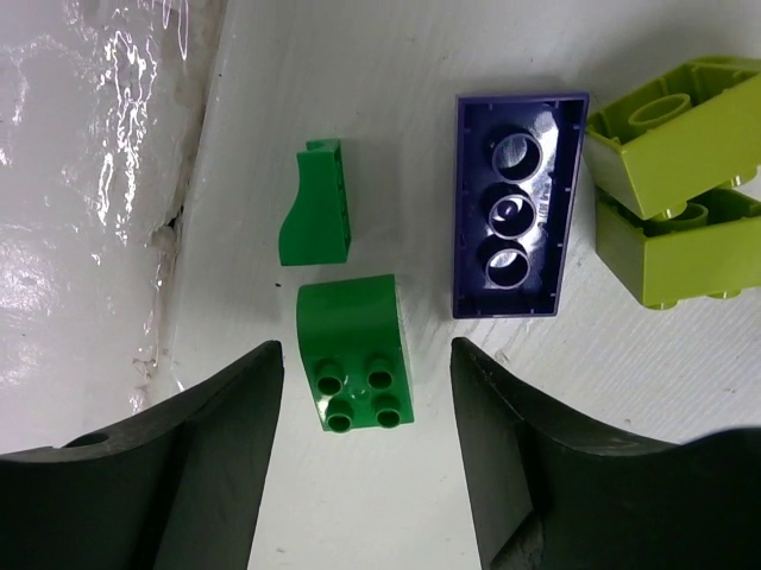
Input: If the small green brick at pixel (680, 139) tows the purple brick at pixel (519, 143) behind it, which way is the pair heading in the image, left or right?
Output: right
Input: If a grayscale depth render shows close things white and distant things black, which would be whiter, the tiny green lego at pixel (347, 320) or the small green brick at pixel (680, 139)?
Output: the small green brick
Input: Suppose the tiny green lego at pixel (347, 320) and the small green brick at pixel (680, 139) swapped spots. In the image, which side of the tiny green lego at pixel (347, 320) would the small green brick at pixel (680, 139) then be on: right or left?
Output: left
Input: Suppose you trimmed away the right half of the picture. Would most of the purple brick at pixel (519, 143) remain?
Output: no
